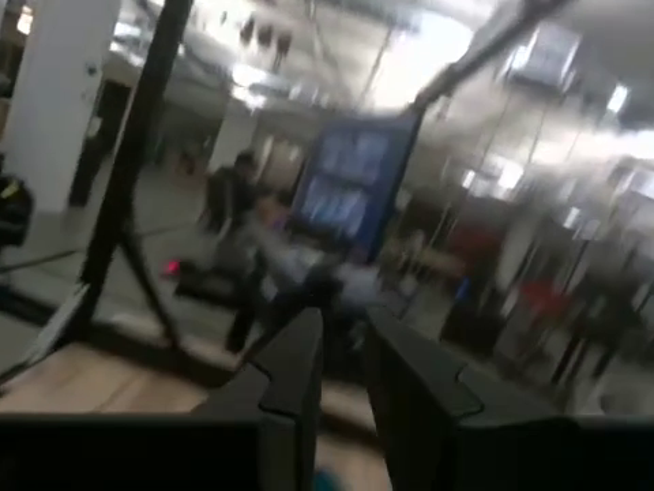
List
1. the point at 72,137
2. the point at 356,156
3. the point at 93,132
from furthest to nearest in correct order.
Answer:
the point at 93,132 > the point at 72,137 > the point at 356,156

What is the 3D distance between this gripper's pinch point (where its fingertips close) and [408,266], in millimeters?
3993

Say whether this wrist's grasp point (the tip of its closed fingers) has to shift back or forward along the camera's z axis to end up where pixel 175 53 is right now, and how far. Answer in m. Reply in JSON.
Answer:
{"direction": "forward", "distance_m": 0.592}

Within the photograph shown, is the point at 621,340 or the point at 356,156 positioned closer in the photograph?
the point at 356,156

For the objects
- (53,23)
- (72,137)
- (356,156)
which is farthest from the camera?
(72,137)

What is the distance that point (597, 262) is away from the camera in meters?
3.814

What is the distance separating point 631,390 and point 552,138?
222.7 centimetres

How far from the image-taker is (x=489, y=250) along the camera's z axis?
12.838 ft

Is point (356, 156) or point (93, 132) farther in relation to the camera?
point (93, 132)

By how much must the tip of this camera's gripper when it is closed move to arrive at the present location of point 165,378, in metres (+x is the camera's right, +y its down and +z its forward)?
(-0.295, 0.219, 0.668)

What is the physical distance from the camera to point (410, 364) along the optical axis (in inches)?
3.00

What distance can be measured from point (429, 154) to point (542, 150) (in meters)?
0.905

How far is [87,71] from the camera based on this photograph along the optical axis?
12.188 feet

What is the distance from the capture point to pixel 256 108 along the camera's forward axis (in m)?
4.009

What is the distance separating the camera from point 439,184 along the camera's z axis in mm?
3923

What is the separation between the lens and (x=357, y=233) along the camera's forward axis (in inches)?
46.08

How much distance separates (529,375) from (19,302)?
13.379 feet

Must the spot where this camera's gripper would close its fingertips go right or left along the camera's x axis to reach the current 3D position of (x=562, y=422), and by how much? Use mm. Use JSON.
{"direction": "right", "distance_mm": 17}

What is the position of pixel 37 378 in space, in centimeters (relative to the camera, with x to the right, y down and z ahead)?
(-43.8, 20.1, 63.8)

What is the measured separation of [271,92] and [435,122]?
1.461 metres

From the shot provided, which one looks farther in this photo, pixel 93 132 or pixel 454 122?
pixel 93 132

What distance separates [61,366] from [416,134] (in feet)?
2.985

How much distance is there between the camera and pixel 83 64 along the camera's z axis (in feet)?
12.086

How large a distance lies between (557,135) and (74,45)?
4084 mm

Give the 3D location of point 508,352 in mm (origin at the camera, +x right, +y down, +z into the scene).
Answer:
(1593, 941, 3973)

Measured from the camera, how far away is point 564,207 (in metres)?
3.798

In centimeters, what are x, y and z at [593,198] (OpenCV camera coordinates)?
(218.8, -38.7, 376.3)
